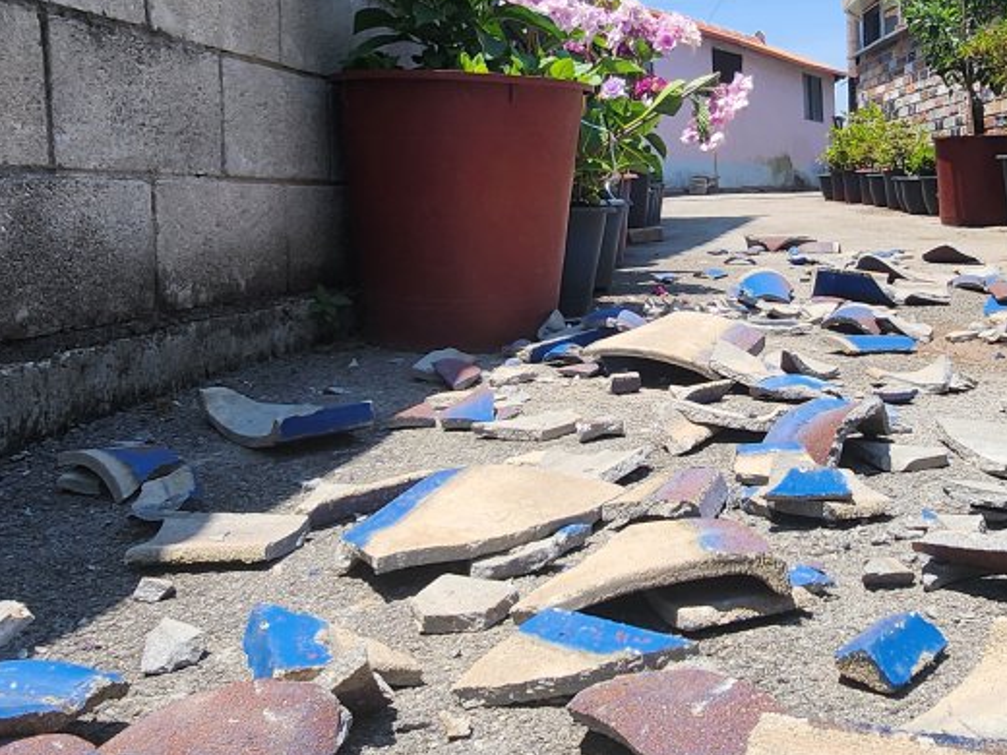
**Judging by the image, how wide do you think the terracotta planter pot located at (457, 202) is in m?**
0.41

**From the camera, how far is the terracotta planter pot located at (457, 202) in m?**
2.10

